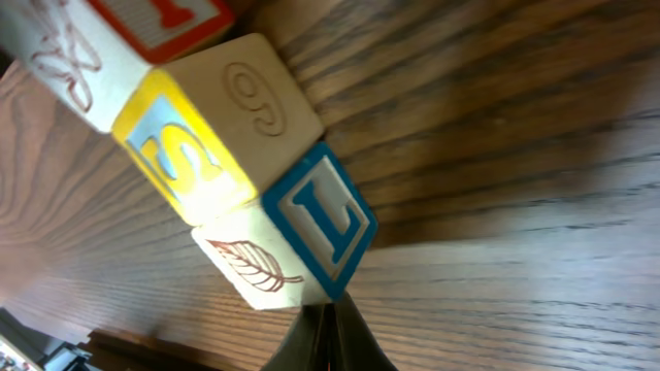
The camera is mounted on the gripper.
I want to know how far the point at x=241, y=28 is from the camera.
8.2cm

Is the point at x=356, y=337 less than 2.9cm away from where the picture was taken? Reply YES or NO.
NO

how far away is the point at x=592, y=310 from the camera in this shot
8.2cm

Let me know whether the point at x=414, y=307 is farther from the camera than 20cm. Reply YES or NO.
NO

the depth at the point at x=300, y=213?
7.5cm

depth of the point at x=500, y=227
8.1cm

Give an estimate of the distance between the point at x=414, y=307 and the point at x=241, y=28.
9.8cm

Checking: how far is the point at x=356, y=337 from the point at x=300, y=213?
2.8cm

